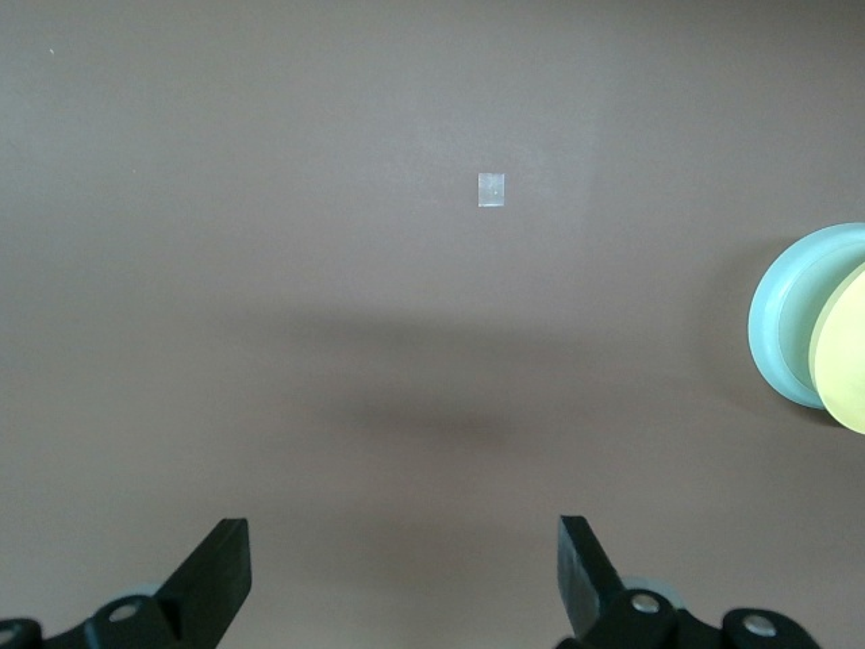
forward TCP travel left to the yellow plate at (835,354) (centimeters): 26
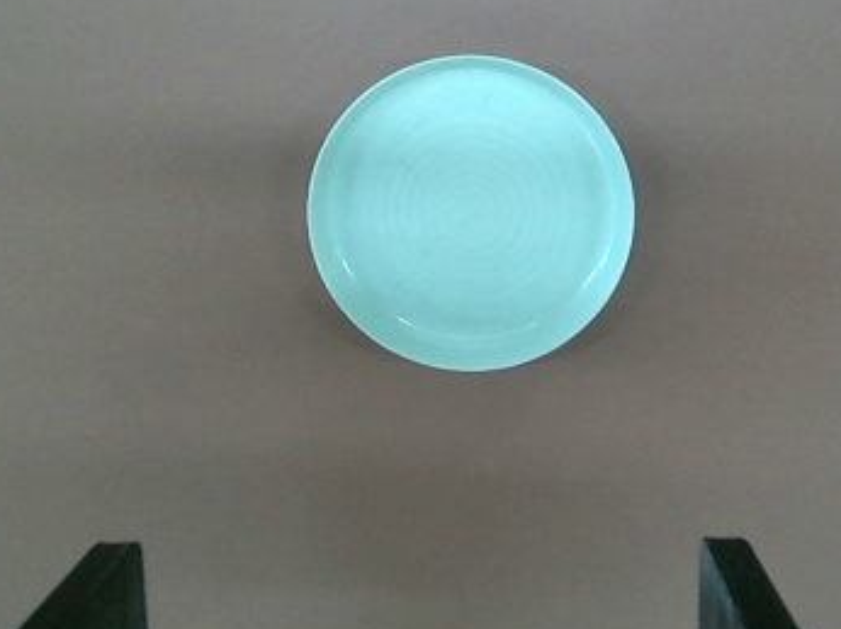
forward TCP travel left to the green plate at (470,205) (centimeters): 38
